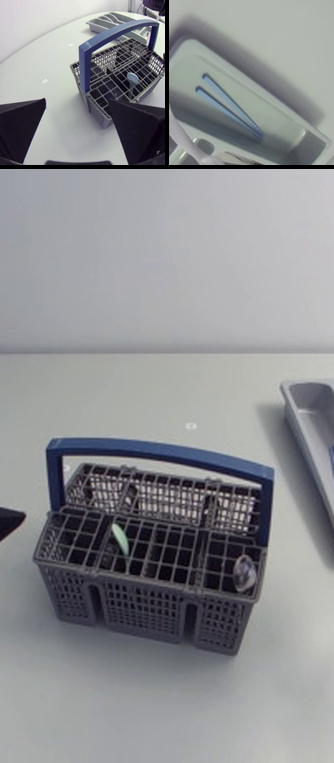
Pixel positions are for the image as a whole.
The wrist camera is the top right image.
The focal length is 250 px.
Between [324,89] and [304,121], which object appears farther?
[324,89]

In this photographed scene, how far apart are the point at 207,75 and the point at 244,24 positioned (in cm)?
7.5

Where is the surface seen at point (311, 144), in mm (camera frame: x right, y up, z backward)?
(119, -119, -479)

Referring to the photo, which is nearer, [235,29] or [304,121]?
[235,29]

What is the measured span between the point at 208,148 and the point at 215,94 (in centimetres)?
7.2

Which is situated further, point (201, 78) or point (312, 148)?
point (312, 148)

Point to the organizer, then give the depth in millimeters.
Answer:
[299,138], 494 millimeters

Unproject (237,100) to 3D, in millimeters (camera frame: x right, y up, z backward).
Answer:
(-19, -26, -354)

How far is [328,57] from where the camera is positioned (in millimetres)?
423

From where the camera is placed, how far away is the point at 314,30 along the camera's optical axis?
1.219 ft

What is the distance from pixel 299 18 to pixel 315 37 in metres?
0.052

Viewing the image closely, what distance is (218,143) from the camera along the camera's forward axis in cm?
30.9

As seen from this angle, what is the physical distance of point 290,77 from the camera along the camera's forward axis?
39.2 cm

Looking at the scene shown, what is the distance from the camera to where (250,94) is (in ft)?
1.188

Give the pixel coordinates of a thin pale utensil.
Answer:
[175,127]

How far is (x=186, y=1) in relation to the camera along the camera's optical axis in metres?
0.248

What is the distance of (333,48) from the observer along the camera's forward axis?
41.8cm

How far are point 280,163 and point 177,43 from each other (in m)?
0.279

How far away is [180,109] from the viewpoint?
0.294 m
